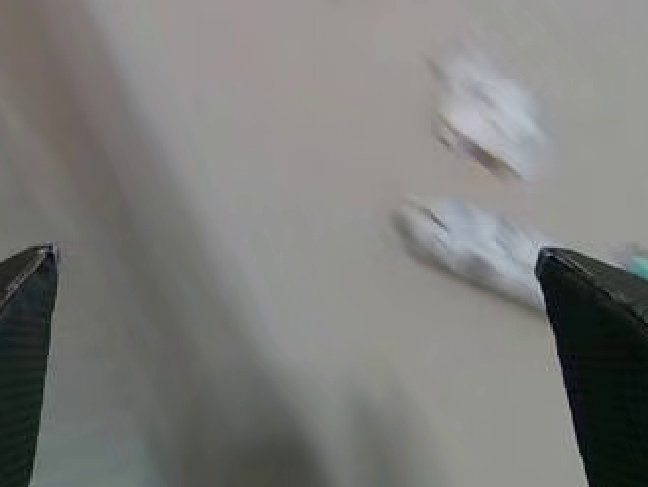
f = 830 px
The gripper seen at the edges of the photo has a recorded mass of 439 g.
<question>How far is the spot at pixel (474,43) beyond the spot at pixel (303,368) as seen from the camera?</question>
<answer>Around 3.2 inches</answer>
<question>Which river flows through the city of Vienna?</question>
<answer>The Danube</answer>
<question>From where this photo was taken, how far away is the spot near (478,248)?</question>
<answer>Around 10.2 inches</answer>
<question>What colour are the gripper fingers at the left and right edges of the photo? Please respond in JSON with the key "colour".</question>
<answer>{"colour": "black"}</answer>
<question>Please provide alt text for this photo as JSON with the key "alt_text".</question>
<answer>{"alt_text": "Blurred view between two dark gripper fingers of whitish objects lying on a pale surface."}</answer>
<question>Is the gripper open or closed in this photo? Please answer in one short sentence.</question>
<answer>The gripper is open, with a wide gap between its two fingers.</answer>
<question>Report the depth value at the spot at pixel (395,262).</question>
<answer>Around 10.4 inches</answer>
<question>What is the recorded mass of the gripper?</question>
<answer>The recorded mass of the gripper is 439 g.</answer>
